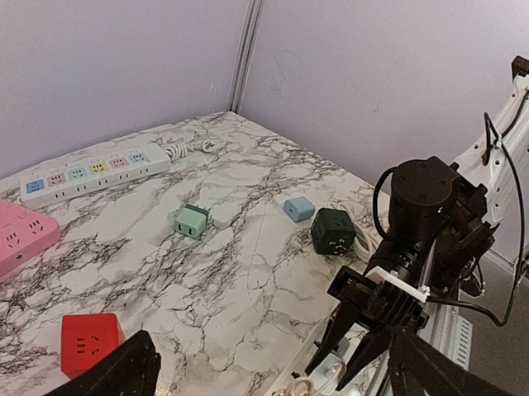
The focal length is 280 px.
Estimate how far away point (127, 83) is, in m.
0.56
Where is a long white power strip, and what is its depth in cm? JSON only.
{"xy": [81, 177], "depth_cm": 41.5}
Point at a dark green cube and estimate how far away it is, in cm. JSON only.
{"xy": [333, 233], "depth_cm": 42.9}
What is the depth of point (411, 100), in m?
0.61
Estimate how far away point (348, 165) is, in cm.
77.9
